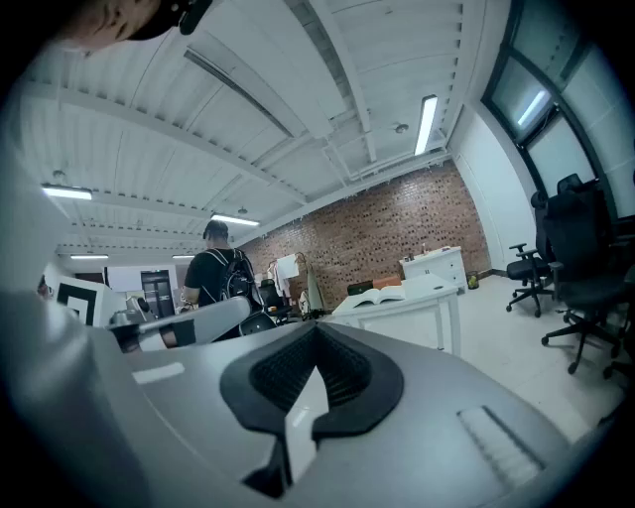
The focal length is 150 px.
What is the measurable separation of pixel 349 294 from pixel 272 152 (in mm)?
2159

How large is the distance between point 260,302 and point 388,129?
2.928m

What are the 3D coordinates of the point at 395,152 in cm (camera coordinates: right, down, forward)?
(152.6, -192.8, 246.9)

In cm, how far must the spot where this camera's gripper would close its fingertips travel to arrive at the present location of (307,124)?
185.7

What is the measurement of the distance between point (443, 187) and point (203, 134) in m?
3.925

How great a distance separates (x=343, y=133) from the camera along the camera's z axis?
1.886m

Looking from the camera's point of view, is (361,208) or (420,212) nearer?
(420,212)

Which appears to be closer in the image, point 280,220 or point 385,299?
point 385,299

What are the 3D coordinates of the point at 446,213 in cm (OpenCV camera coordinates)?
(242.9, -67.4, 227.6)

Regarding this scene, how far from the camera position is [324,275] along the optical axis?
335.4 centimetres

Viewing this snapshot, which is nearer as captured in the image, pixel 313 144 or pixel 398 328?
pixel 398 328

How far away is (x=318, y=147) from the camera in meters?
2.099

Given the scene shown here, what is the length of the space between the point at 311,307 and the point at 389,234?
2095 millimetres

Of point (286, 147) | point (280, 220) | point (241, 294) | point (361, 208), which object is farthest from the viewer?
point (280, 220)

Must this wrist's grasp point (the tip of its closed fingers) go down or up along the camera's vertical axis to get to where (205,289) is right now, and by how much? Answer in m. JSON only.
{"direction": "down", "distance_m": 0.215}

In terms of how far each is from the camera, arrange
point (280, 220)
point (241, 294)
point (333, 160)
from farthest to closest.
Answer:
point (280, 220) > point (333, 160) > point (241, 294)

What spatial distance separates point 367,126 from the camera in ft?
5.336

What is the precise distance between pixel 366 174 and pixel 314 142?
1224mm

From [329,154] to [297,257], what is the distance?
2.094 meters

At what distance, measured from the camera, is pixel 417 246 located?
2534mm

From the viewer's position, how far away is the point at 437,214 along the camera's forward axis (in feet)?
7.751

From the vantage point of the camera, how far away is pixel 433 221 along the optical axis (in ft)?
7.868

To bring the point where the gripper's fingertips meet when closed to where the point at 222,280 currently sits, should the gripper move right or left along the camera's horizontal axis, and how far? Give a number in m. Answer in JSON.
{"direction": "left", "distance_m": 0.657}

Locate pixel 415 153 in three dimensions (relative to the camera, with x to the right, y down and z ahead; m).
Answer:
(1.600, -1.591, 1.966)

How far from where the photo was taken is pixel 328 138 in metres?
1.614

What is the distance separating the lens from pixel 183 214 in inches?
92.81

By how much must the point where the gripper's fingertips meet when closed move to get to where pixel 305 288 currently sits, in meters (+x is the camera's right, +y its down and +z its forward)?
(-0.313, 0.887, 3.443)
